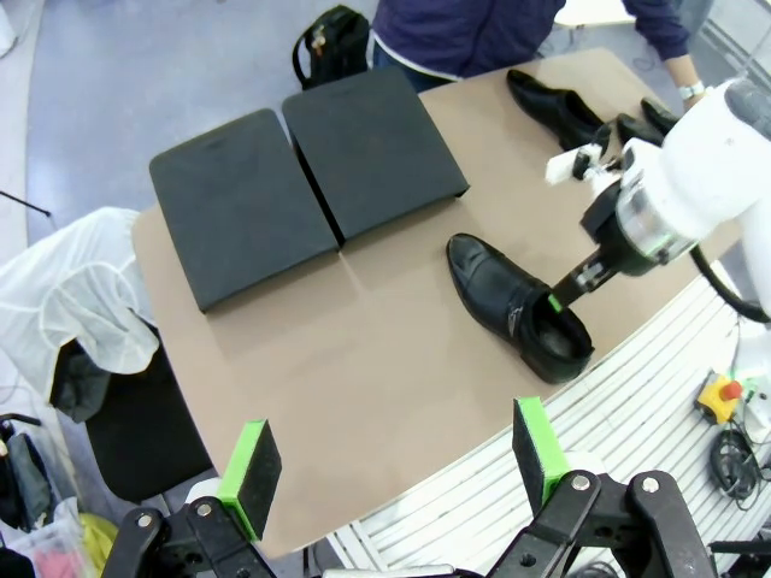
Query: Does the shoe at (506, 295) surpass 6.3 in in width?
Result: no
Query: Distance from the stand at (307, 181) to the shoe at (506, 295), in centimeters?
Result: 33.6 cm
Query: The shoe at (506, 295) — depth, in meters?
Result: 0.587 m
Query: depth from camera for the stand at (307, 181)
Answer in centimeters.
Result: 63.7 cm
